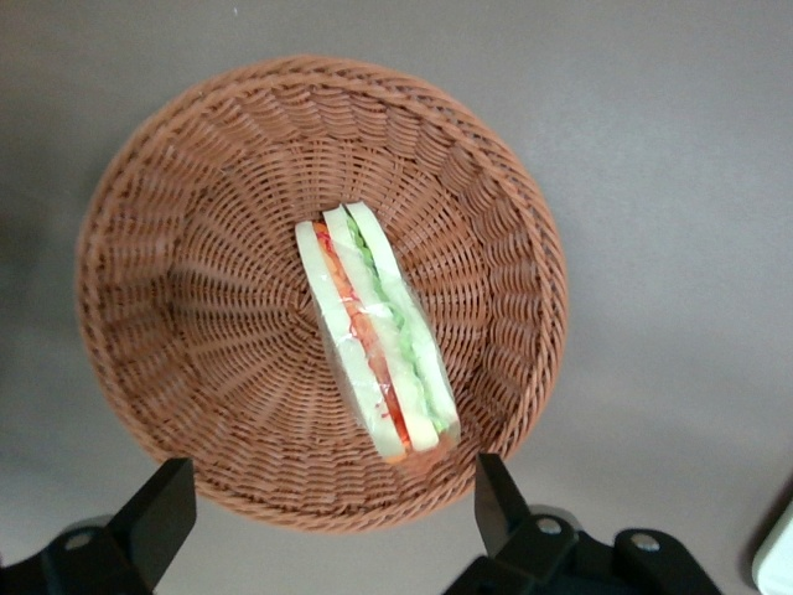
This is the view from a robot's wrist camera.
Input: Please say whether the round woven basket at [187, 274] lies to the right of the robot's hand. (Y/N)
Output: N
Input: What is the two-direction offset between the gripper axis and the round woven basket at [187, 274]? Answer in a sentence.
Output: To line the gripper up with the round woven basket at [187, 274] in its own frame, it should move 12.9 cm left and 4.5 cm up.
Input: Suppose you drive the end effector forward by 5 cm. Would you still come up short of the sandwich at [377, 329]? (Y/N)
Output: Y
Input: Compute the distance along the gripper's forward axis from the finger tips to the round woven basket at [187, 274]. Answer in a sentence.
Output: Projected onto the approach axis, the distance from the fingertips to the round woven basket at [187, 274] comes to 16.9 cm.
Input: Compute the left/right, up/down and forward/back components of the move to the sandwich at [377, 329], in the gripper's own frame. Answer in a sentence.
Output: Using the gripper's own axes, the move from the fingertips to the sandwich at [377, 329] is 0.1 cm right, 2.5 cm up and 8.9 cm forward.
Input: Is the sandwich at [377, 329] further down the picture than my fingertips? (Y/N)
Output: N.
